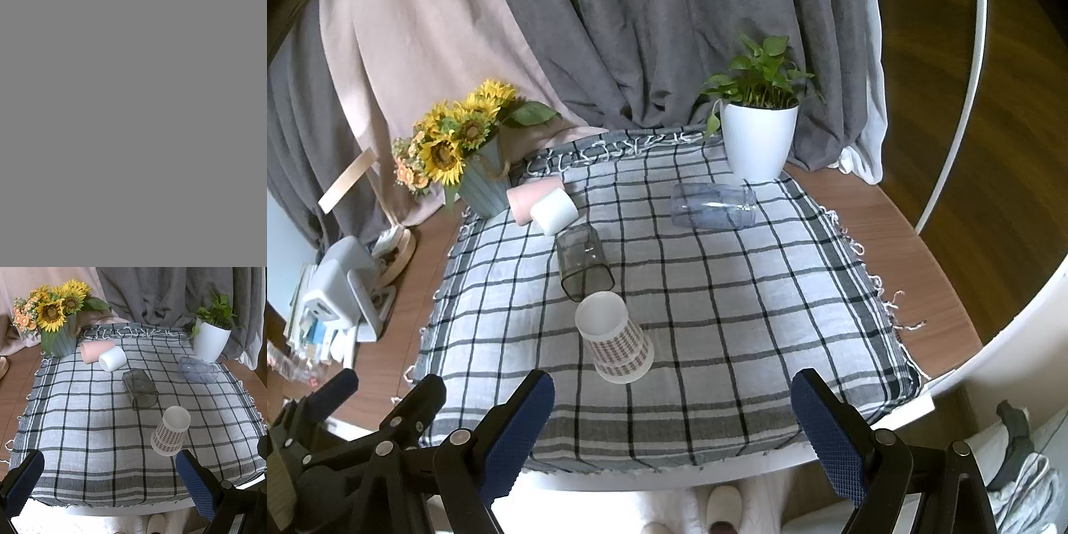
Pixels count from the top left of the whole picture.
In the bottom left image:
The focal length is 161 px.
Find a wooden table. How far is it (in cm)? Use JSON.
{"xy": [2, 410], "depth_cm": 41.8}
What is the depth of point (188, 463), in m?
0.090
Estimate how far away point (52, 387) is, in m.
0.454
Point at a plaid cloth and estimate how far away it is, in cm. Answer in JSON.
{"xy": [86, 415], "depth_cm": 38.6}
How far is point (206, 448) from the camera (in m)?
0.310
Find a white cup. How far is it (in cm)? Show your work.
Location: (112, 358)
Edge pixels: (107, 350), (118, 369)
Size in pixels = √((118 − 107)² + (369 − 350)²) = 22 px
Real size ≈ 6.3 cm
Distance from the camera = focal length × real size ÷ size in pixels = 161 × 6.3 ÷ 22 = 46.1 cm
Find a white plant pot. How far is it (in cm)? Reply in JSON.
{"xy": [211, 343], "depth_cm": 45.0}
